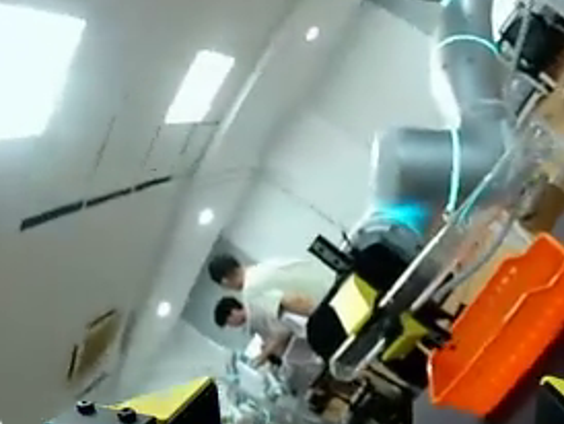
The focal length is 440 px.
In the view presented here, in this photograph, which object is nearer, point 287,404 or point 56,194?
point 56,194

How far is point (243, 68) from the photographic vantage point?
12.593ft

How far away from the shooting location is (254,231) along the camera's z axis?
236.05 inches

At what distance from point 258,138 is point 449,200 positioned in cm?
481.7

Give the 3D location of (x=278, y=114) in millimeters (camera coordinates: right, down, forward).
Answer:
(-60, -1184, 5252)

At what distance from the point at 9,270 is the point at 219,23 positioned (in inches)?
85.39

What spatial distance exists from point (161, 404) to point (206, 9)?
3.001 meters

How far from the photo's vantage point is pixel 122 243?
143.83 inches

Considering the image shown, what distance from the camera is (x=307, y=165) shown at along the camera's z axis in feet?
18.147

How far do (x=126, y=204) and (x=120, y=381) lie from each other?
2873 millimetres

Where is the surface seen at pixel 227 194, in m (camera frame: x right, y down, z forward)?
(-0.676, -0.214, 5.373)

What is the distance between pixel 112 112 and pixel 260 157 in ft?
10.847

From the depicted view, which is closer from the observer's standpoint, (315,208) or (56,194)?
(56,194)

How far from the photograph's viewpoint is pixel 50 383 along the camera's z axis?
11.308ft

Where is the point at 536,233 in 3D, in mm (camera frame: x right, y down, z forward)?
(1380, 115, 2102)

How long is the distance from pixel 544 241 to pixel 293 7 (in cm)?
366.0

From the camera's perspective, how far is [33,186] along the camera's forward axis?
218.2cm

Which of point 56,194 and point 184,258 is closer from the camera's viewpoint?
point 56,194

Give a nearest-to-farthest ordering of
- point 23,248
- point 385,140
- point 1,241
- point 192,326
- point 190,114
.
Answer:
point 385,140, point 1,241, point 23,248, point 190,114, point 192,326

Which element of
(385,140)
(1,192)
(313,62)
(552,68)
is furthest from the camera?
(313,62)

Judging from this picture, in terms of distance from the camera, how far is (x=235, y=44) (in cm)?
338.9

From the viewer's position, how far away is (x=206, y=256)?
6257 mm

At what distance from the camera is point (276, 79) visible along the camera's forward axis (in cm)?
442.1
